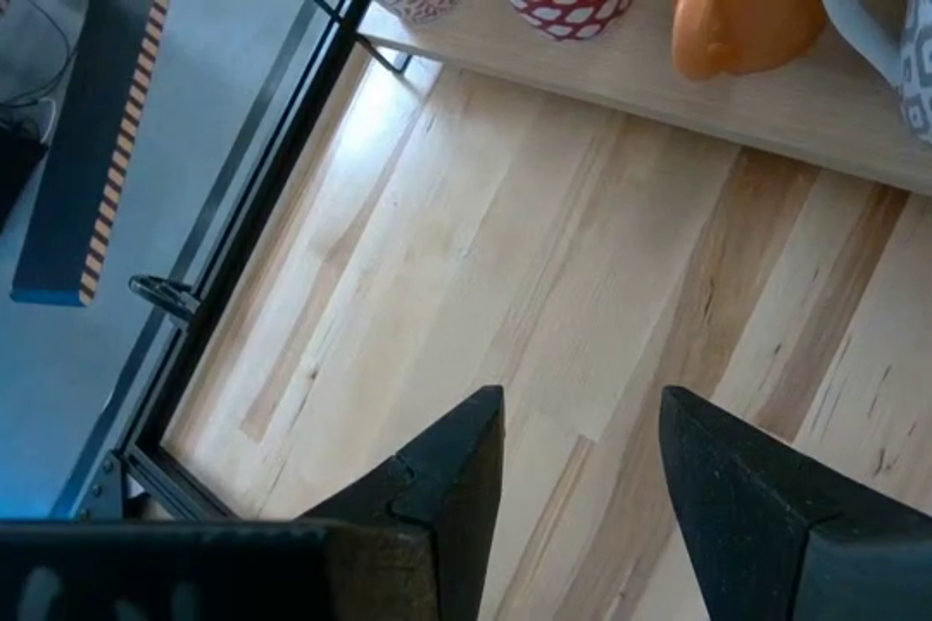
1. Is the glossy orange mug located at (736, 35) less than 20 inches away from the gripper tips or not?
Yes
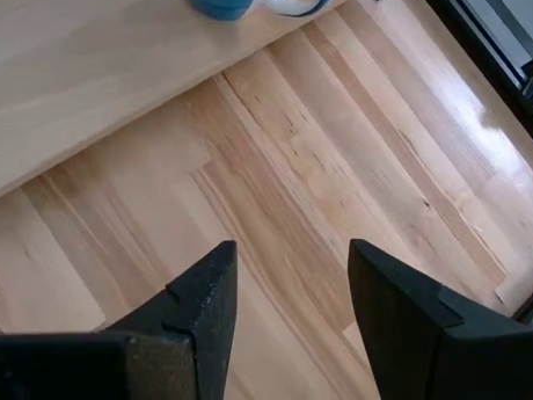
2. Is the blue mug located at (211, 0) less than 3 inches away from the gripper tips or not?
No
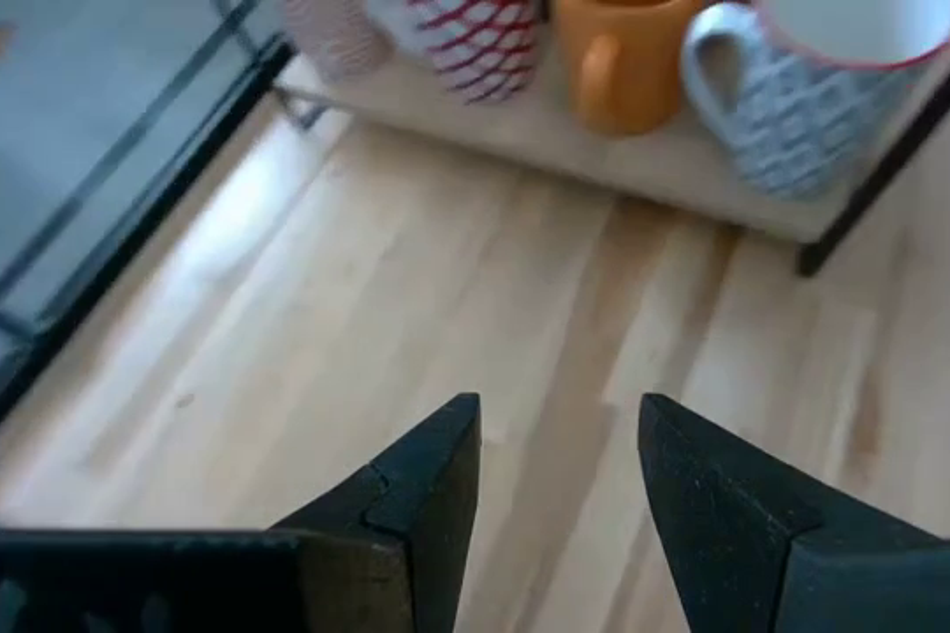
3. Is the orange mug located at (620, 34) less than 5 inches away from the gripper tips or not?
No
